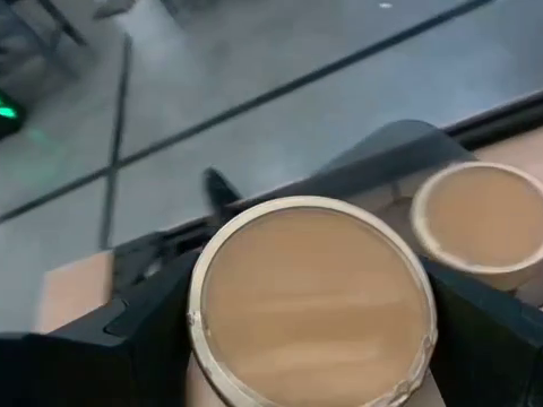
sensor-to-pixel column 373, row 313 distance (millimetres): 89
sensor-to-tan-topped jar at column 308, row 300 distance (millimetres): 90
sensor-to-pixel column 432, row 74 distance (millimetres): 1580
